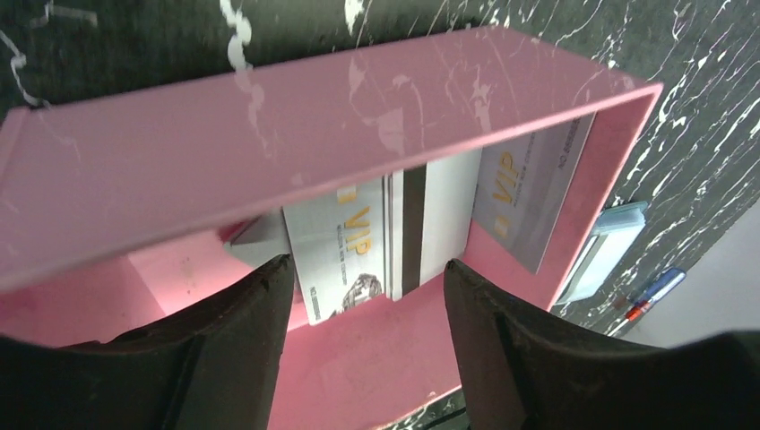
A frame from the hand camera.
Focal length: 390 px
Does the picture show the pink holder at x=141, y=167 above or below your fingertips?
Above.
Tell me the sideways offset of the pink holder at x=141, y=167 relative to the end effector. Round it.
2 inches left.
